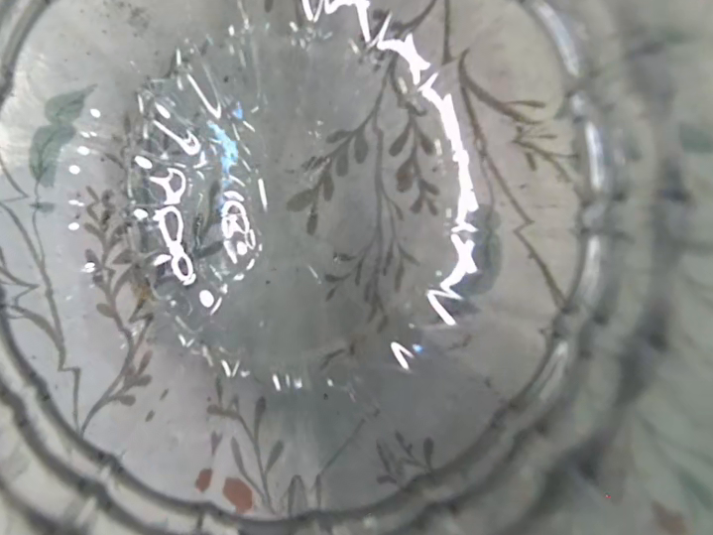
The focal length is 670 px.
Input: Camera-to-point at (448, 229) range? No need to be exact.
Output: Roughly 162 millimetres.
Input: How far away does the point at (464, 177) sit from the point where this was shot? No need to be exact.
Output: I'd say 162 millimetres.
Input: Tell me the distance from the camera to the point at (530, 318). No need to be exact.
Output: 164 millimetres from the camera.
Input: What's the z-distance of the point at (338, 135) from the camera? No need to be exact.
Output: That's 158 millimetres.
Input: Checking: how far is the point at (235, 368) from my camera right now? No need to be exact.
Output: I'd say 157 millimetres.
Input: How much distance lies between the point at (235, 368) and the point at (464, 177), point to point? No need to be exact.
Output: Roughly 69 millimetres in a straight line.
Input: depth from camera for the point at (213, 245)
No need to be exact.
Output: It's 156 millimetres away.
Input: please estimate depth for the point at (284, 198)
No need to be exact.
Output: I'd say 156 millimetres.
